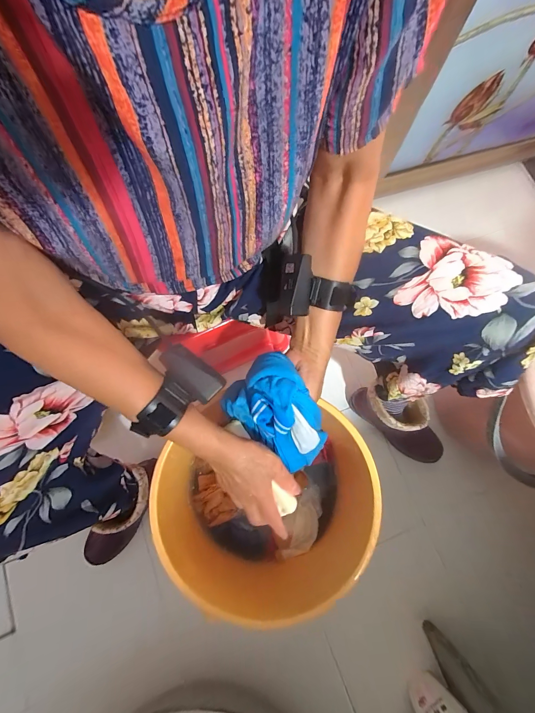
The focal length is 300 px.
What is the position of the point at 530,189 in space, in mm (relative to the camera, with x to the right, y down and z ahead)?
(816, -518, 936)

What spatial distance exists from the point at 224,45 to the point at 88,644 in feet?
4.075

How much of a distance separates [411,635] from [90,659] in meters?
0.817

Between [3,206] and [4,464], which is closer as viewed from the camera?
[3,206]

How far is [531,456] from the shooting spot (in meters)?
0.521

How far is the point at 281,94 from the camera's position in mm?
194

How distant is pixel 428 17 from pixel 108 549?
2.871 ft

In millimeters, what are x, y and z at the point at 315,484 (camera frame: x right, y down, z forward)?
(83, 225, 529)

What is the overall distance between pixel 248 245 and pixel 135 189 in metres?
0.110

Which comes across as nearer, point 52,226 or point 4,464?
point 52,226

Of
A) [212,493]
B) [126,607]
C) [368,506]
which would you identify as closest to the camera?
[368,506]

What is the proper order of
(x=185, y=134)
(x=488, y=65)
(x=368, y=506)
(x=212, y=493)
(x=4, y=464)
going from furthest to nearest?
(x=488, y=65) → (x=212, y=493) → (x=368, y=506) → (x=4, y=464) → (x=185, y=134)

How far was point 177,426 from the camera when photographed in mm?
318

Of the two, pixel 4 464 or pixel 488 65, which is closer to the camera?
pixel 4 464

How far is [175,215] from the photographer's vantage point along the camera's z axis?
0.870 ft

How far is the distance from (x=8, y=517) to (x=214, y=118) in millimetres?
432

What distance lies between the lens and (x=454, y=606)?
672mm

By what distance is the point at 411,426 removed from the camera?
58.9 centimetres

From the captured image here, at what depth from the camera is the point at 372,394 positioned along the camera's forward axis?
623 millimetres

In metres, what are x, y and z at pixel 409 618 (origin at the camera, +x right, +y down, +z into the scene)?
(0.315, 0.580, 0.668)

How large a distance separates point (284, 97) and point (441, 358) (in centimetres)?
35.8

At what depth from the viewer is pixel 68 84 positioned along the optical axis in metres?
0.159

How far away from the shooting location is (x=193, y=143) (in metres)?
0.195
